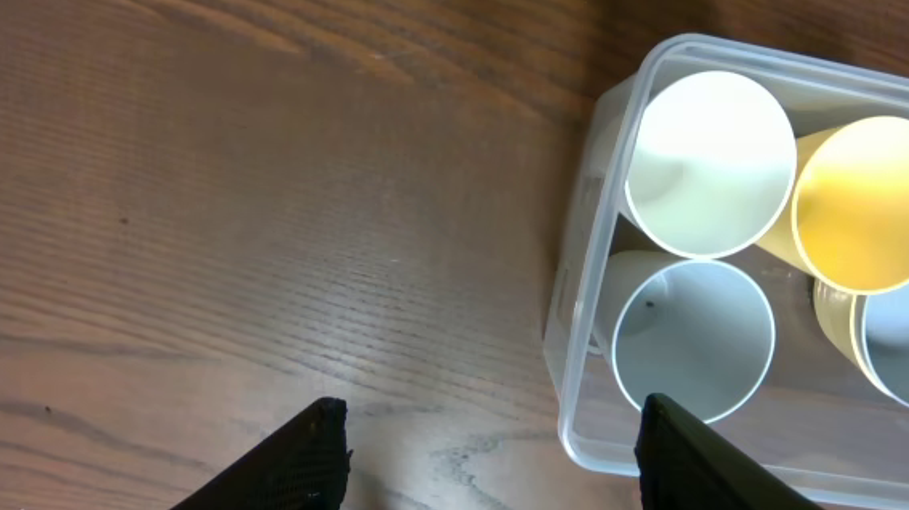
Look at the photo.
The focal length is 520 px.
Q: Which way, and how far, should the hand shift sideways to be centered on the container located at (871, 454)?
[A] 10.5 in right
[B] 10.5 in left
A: [A]
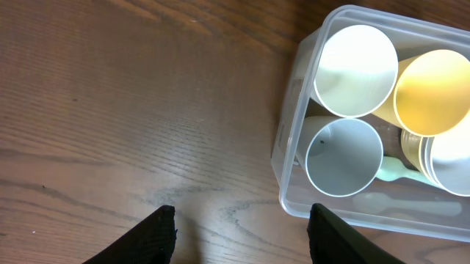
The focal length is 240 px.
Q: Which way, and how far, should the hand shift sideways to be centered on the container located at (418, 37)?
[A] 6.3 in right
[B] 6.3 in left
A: [A]
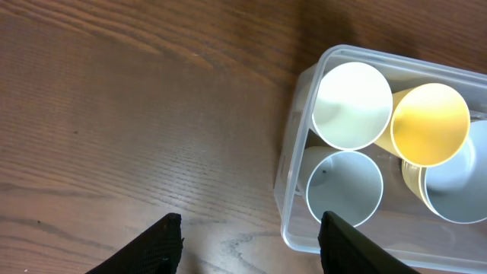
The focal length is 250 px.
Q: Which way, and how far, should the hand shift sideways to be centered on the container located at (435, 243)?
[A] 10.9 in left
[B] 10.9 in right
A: [B]
